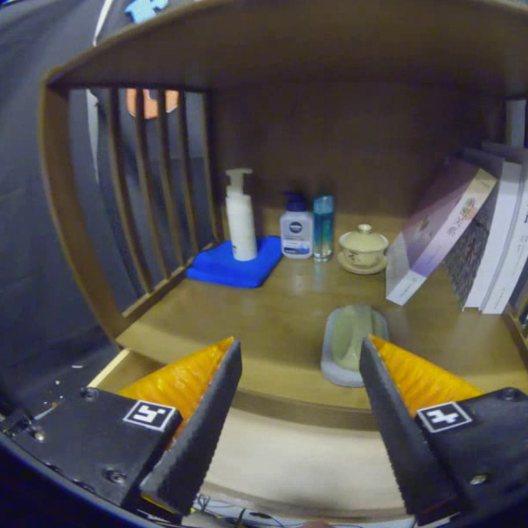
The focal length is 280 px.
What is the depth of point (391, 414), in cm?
7.6
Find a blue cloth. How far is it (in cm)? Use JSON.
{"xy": [213, 268], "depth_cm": 46.1}
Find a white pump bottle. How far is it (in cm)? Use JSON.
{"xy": [240, 214], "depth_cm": 46.6}
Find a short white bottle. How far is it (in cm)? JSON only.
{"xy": [298, 218], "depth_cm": 49.1}
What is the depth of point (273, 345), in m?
0.32
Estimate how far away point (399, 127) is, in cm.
41.1
